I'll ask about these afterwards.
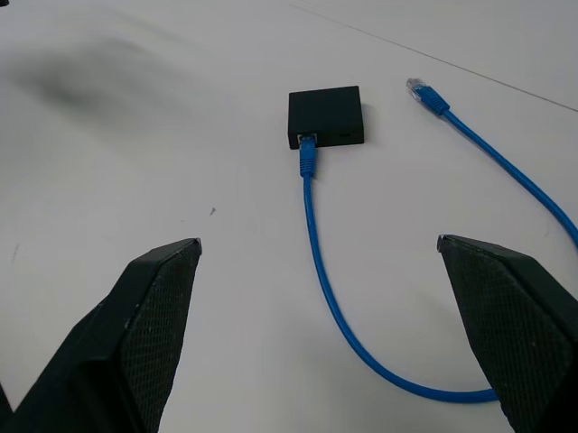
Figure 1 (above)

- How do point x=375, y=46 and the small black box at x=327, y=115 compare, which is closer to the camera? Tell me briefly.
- Should be the small black box at x=327, y=115.
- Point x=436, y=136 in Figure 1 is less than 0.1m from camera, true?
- No
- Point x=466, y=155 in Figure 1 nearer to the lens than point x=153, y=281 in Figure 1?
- No
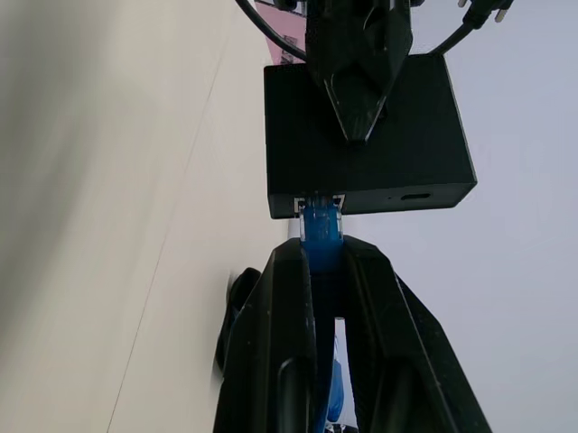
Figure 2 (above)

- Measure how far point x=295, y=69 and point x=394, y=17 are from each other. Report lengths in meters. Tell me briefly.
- It's about 0.031m.
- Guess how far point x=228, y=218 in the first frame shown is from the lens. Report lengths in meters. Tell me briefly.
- It's 0.238m away.
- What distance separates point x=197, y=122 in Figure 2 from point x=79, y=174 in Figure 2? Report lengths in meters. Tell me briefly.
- It's about 0.184m.
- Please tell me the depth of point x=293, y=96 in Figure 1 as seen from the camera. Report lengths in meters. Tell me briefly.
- It's 0.268m away.
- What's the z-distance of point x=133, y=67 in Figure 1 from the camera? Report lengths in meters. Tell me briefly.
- It's roughly 0.363m from the lens.
